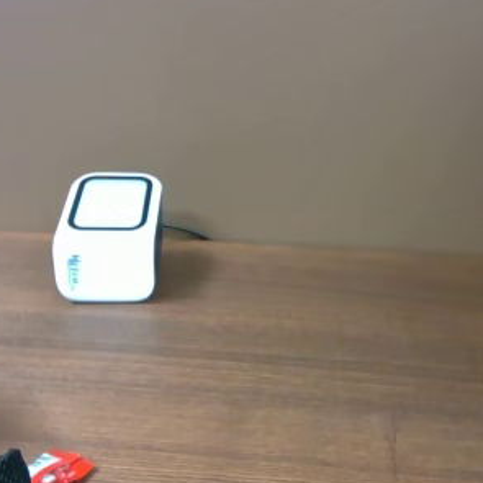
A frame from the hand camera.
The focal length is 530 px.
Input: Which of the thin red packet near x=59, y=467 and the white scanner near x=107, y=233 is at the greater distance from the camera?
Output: the white scanner
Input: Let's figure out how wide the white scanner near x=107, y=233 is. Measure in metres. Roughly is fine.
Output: 0.09 metres
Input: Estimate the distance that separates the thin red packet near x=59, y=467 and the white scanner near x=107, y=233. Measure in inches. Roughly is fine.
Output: 9 inches
